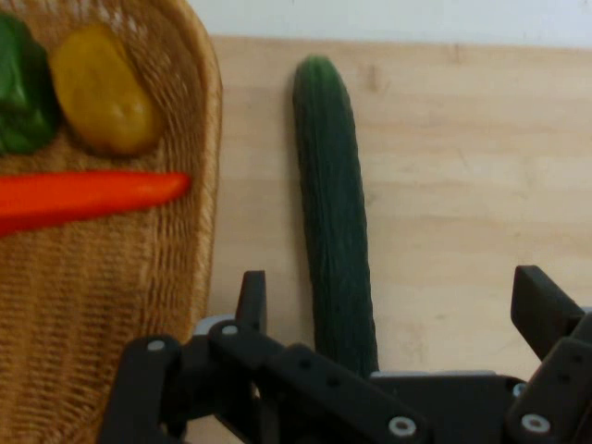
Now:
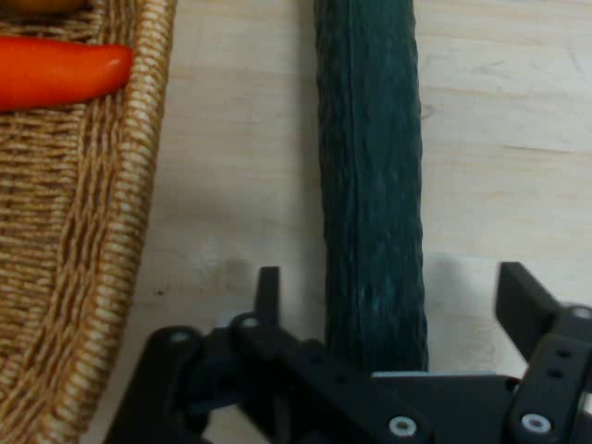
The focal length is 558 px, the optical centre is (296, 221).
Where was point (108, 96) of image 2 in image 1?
[171, 202]
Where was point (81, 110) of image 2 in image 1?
[154, 211]
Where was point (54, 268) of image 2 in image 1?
[142, 308]
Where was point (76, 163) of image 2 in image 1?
[153, 244]
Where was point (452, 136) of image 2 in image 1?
[388, 213]
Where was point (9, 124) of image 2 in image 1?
[108, 222]
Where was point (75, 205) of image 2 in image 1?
[154, 270]
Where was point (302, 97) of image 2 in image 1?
[291, 194]
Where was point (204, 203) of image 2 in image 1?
[234, 265]
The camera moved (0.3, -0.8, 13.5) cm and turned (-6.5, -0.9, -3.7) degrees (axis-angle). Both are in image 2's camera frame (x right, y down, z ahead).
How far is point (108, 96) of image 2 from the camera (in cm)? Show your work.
In image 1: (171, 202)
Lens distortion: small
Without the rotation = (171, 202) rotated by (6.5, 0.9, 3.7) degrees = (182, 130)
Parallax in x = 182 − 108 = 74 px
Pixels from centre = 182 − 296 = -114 px
Depth = (focal length × move right − pixels from centre × move ahead) / parallax = (558 × 0.3 − (-114) × 13.5) / 74 = (167.4 − (-1539)) / 74 = 1706.4 / 74 = 23.1 cm
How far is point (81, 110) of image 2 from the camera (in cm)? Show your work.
In image 1: (154, 211)
Lens distortion: small
Without the rotation = (154, 211) rotated by (6.5, 0.9, 3.7) degrees = (165, 139)
Parallax in x = 165 − 81 = 84 px
Pixels from centre = 165 − 296 = -131 px
Depth = (focal length × move right − pixels from centre × move ahead) / parallax = (558 × 0.3 − (-131) × 13.5) / 84 = (167.4 − (-1768.5)) / 84 = 1935.9 / 84 = 23.0 cm
